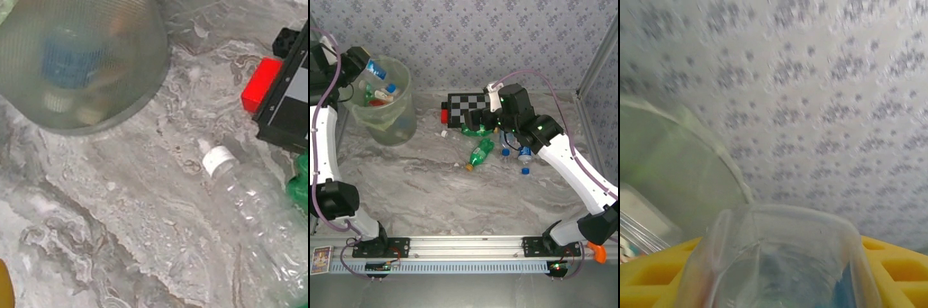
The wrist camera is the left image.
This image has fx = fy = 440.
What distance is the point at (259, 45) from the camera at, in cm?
53.6cm from the camera.
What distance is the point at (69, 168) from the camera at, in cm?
53.9cm from the camera.
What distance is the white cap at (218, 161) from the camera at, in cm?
42.9cm from the camera.
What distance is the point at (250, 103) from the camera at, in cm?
47.6cm from the camera.
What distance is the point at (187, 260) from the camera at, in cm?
44.3cm from the camera.
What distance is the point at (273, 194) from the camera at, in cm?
44.3cm from the camera.
